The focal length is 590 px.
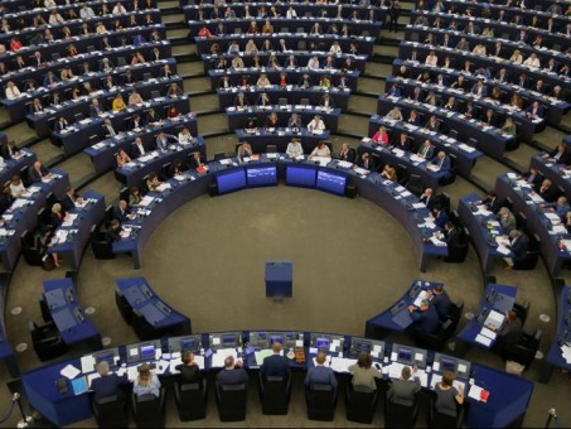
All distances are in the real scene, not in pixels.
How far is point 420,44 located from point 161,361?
18.9 metres

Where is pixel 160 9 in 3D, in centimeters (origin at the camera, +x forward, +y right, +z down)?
(2985, -632, -1038)

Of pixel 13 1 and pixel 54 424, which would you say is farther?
pixel 13 1

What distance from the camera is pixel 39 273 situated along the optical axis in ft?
52.0

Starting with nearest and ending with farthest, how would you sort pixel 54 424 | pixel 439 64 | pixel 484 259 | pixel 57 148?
1. pixel 54 424
2. pixel 484 259
3. pixel 57 148
4. pixel 439 64

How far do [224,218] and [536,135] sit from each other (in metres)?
11.6

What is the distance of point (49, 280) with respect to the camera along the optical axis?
14.3 m

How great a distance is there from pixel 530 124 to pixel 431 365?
1198 cm

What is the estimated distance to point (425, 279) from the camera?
16.2m

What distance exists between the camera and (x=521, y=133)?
69.0 ft

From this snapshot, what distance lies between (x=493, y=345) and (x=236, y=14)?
22.0m

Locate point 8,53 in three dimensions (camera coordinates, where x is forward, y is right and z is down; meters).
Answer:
(23.51, -11.06, -6.41)

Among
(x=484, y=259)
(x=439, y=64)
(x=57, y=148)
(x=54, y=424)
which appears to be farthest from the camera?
(x=439, y=64)

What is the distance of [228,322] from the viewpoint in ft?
48.7

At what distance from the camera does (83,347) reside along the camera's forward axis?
13633 mm

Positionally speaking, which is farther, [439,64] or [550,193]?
[439,64]

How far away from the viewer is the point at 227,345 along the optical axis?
41.2ft

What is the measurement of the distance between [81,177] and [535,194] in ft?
47.5

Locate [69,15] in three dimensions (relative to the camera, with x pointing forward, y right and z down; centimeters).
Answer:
(2670, -977, -900)

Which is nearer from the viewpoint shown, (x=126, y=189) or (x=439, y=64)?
(x=126, y=189)

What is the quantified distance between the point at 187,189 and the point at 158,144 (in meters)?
2.19

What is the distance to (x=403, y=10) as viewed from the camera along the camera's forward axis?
29.7 m

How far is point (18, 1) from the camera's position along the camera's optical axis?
26.3 meters
